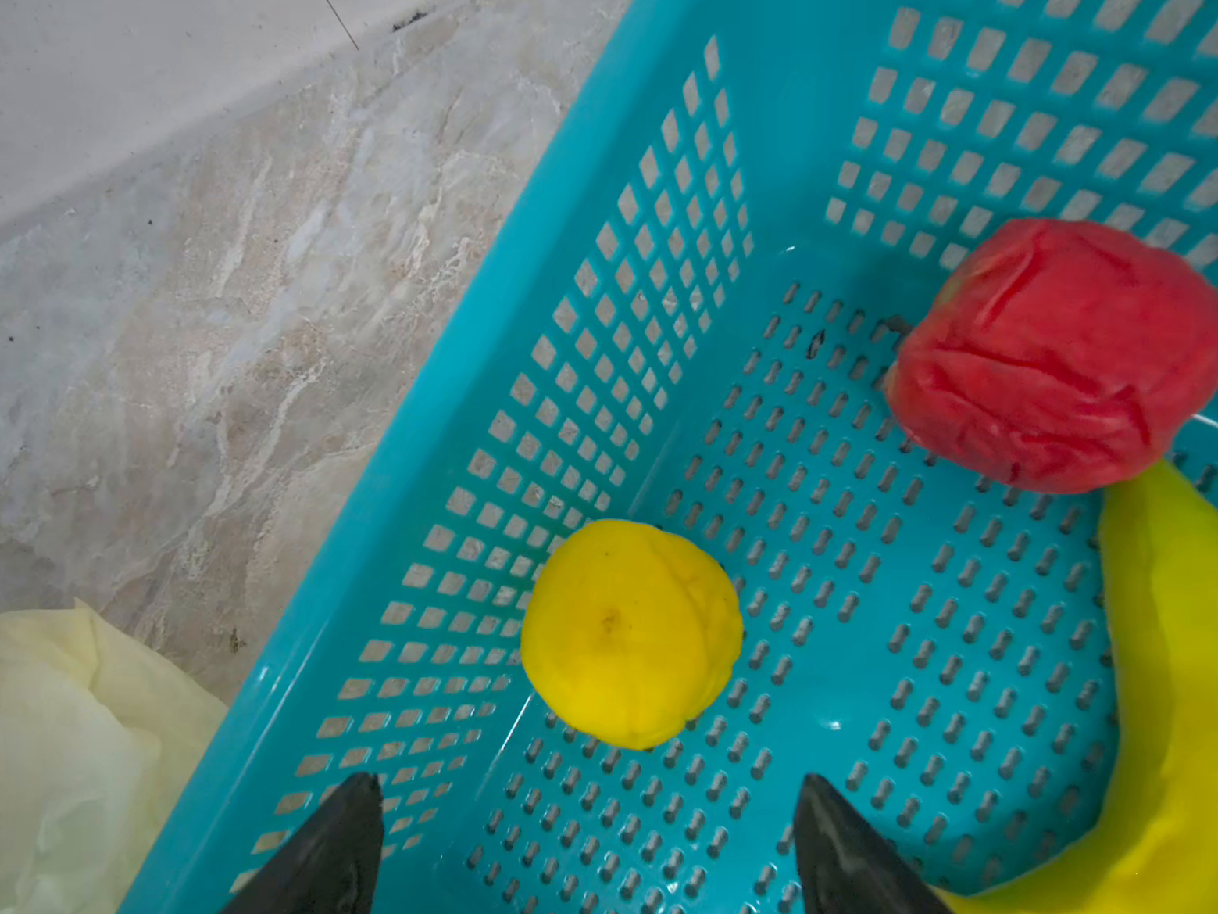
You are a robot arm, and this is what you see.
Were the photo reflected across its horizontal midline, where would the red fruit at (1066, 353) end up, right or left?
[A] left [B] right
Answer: [B] right
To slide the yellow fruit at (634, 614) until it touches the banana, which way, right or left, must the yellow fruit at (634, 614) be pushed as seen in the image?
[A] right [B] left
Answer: [A] right
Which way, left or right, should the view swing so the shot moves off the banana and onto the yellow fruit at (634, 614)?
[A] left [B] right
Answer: [A] left
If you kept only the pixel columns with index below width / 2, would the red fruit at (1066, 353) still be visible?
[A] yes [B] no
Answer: [B] no
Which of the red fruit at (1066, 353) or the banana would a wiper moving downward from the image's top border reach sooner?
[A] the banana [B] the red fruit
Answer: [B] the red fruit
